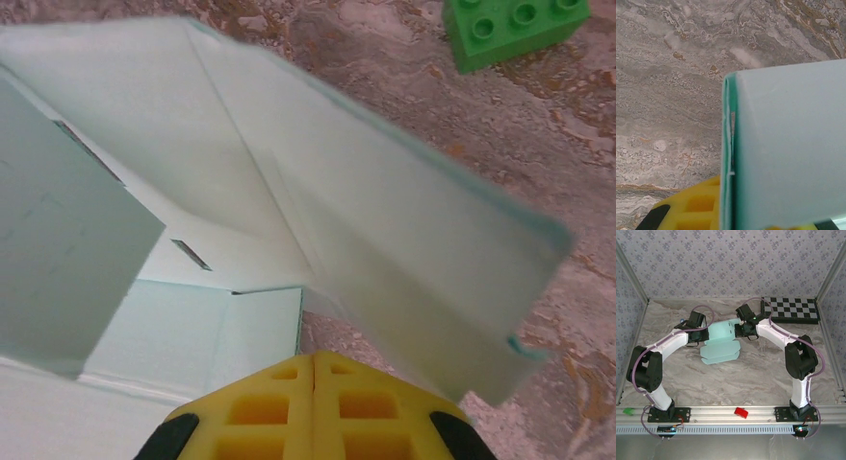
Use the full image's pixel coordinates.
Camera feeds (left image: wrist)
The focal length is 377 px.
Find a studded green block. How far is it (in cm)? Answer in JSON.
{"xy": [511, 29], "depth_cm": 15.3}
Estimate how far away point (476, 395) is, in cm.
17.3
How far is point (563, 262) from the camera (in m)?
0.165
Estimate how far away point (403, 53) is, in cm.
18.1
